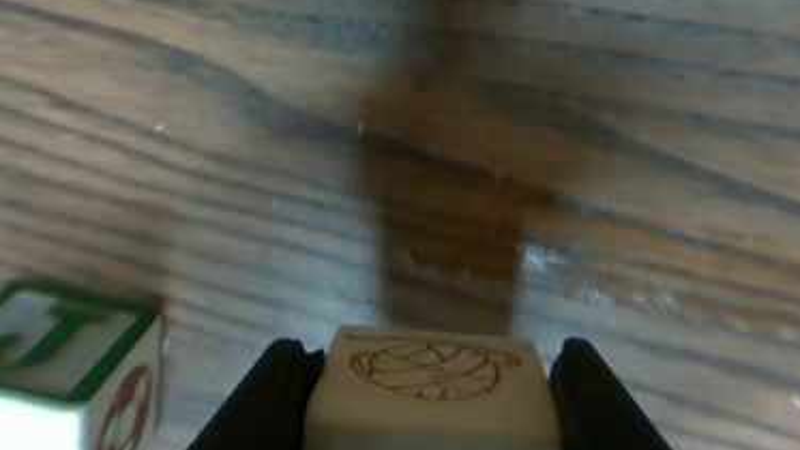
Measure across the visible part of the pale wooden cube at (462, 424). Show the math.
Real size ≈ 2.8 cm
Edges: (305, 424), (556, 424)
Apparent size = 556 − 305 = 251 px
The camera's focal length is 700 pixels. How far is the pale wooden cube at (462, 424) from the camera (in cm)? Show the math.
Depth = focal length × real size ÷ apparent size = 700 × 2.8 ÷ 251 = 7.8 cm
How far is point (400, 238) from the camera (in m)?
0.122
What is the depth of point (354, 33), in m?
0.112
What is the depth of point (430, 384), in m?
0.085
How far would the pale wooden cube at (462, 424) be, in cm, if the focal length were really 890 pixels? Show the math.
Depth = focal length × real size ÷ apparent size = 890 × 2.8 ÷ 251 = 9.9 cm
